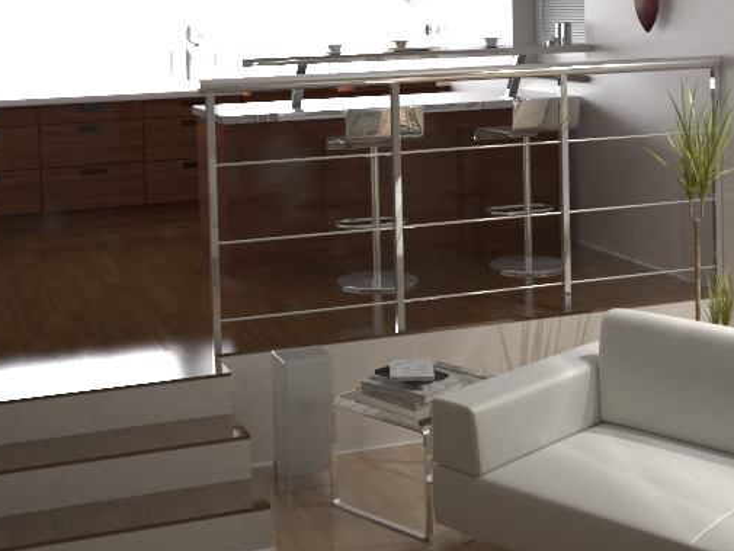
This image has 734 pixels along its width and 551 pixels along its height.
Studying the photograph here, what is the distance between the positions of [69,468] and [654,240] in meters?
3.11

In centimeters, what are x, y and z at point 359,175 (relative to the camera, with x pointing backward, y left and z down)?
(-639, 4, -50)

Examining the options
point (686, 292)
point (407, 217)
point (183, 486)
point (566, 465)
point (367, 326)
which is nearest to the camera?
point (566, 465)

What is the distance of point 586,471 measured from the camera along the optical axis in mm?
3871

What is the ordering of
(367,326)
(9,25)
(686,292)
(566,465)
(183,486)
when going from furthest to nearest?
(9,25), (686,292), (367,326), (183,486), (566,465)

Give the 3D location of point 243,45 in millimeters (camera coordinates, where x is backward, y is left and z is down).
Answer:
(-8408, 829, -1529)

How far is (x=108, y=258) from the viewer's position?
681 cm

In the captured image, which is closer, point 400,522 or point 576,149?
point 400,522

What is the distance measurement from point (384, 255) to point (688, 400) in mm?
2659

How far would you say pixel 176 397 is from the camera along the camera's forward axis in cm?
469

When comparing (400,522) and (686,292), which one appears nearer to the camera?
(400,522)

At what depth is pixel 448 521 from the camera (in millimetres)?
4030

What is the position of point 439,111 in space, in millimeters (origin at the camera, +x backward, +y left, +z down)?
(-6459, -372, -834)

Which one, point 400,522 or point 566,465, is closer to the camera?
point 566,465

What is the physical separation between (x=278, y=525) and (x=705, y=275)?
7.84 ft

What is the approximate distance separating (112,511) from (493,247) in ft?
9.73

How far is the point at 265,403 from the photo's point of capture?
5.08m

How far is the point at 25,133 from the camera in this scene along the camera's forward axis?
7427mm

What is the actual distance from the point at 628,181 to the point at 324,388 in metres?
2.30

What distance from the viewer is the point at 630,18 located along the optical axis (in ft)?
20.2

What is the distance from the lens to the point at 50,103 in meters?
7.41

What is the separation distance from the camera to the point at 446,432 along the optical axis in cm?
396

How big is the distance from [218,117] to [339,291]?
41.0 inches
